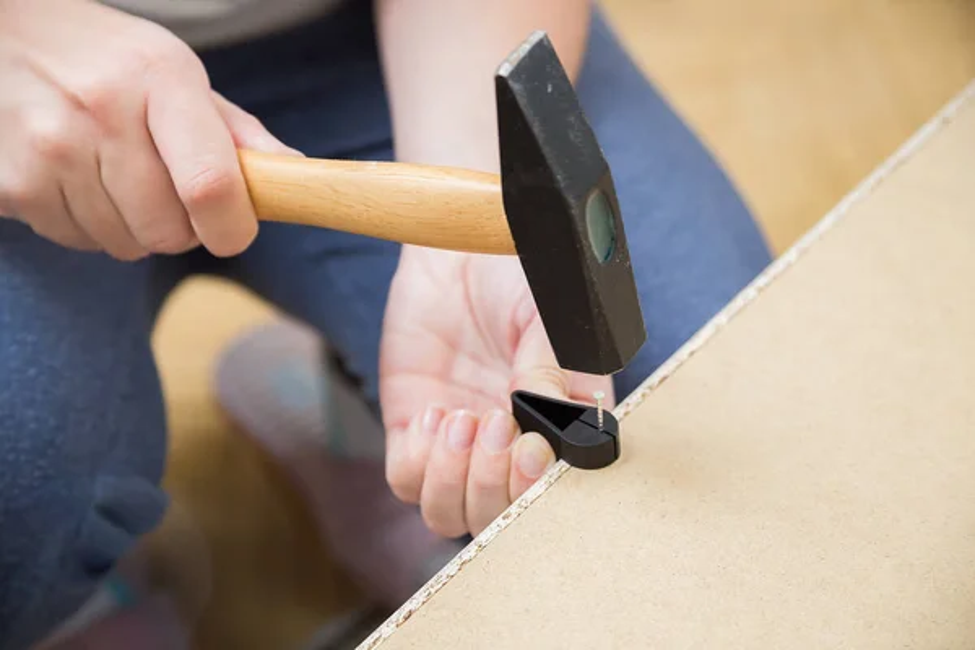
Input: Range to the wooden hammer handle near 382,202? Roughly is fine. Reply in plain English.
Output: Roughly 51 cm from the viewpoint.
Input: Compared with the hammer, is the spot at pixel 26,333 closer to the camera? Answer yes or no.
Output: no
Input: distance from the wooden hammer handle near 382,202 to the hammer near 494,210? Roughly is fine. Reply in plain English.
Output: I get 4 cm.
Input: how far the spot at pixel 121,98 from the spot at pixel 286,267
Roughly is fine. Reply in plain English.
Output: That's roughly 17 cm.
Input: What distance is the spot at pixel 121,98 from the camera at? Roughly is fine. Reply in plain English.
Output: Around 55 cm.
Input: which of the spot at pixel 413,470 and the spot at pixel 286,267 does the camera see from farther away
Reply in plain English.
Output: The spot at pixel 286,267 is more distant.
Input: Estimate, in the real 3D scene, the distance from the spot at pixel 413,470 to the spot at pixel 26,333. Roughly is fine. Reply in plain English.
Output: roughly 17 cm
